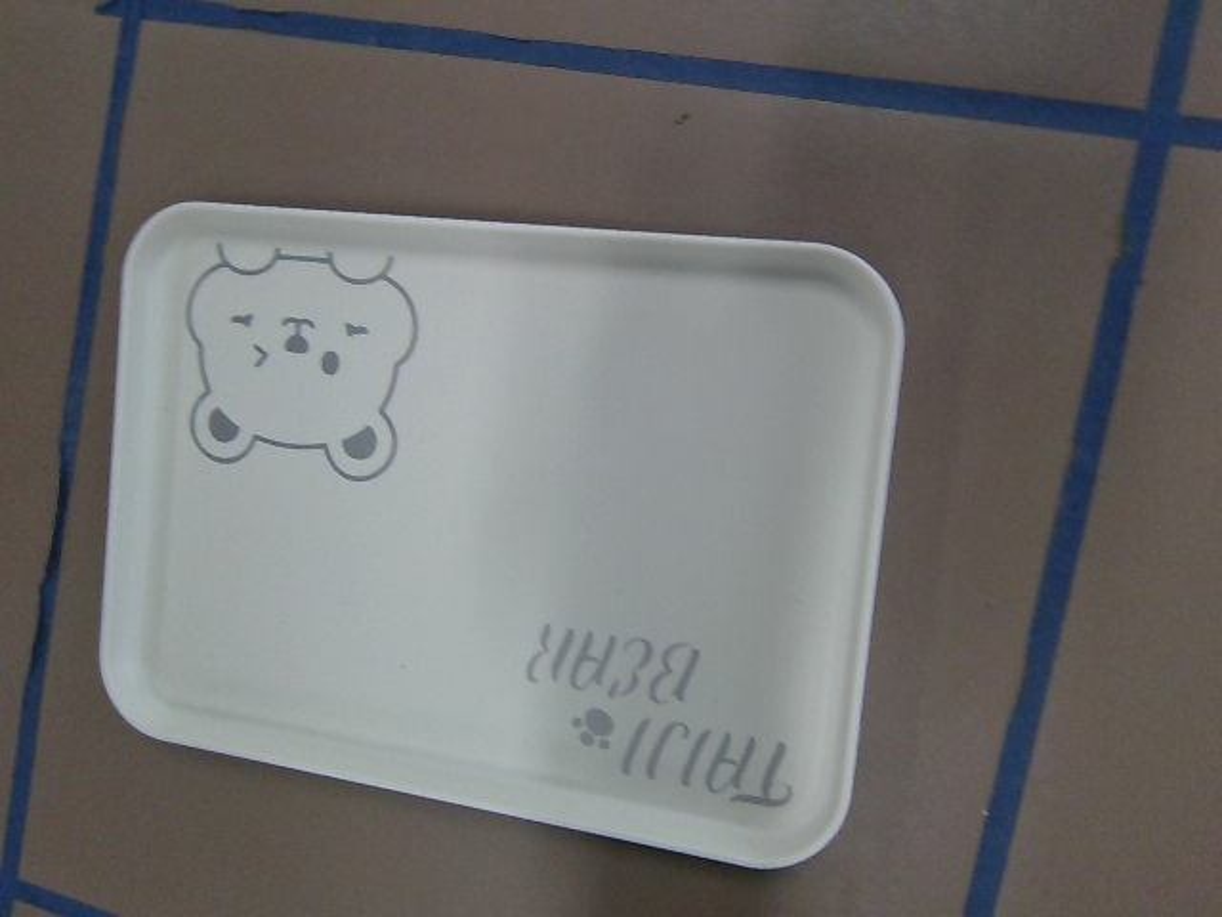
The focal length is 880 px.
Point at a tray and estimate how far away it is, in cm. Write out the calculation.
Position in the image: (499, 511)
Endpoints: (111, 510), (877, 561)
Span in pixels = sqrt((877 - 111)^2 + (561 - 510)^2) = 768 px
Real span: about 31.1 cm
Depth = focal length * real span / span in pixels = 880 * 31.1 / 768 = 35.6 cm
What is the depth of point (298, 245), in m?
0.357
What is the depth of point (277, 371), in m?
0.362
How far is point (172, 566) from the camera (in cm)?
37.3
